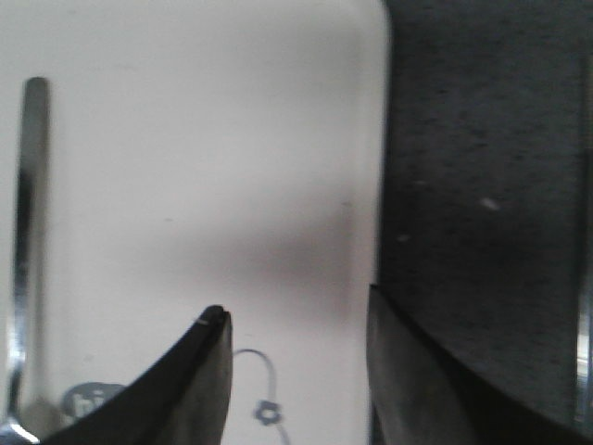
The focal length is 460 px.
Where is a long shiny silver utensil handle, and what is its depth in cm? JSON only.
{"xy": [33, 130], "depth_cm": 18.9}
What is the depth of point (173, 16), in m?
0.19
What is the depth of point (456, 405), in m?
0.07
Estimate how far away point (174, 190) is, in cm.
19.2
